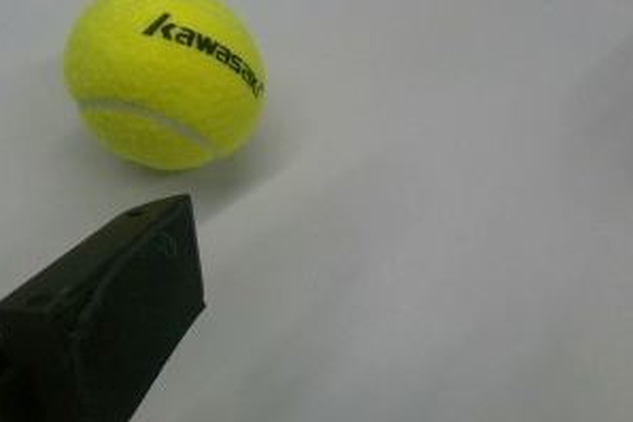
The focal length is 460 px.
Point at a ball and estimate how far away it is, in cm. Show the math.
Pixel: (162, 75)
Opposite edges: (82, 118), (247, 30)
Size in pixels = sqrt((247 - 82)^2 + (118 - 30)^2) = 187 px
True size ≈ 6.2 cm
Distance = focal length * true size / size in pixels = 460 * 6.2 / 187 = 15.3 cm
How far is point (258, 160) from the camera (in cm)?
20.4
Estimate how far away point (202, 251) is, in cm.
17.9
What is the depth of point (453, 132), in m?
0.242
